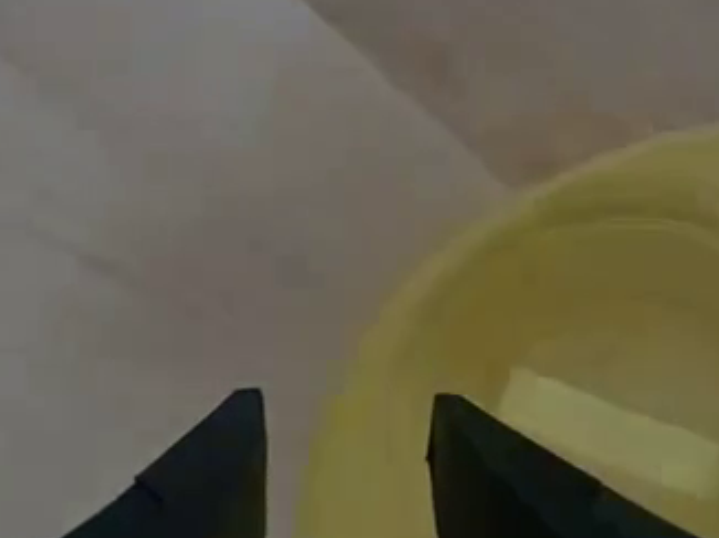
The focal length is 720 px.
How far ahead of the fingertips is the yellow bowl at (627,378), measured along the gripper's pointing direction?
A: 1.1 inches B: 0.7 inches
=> A
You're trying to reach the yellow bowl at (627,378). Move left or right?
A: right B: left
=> A
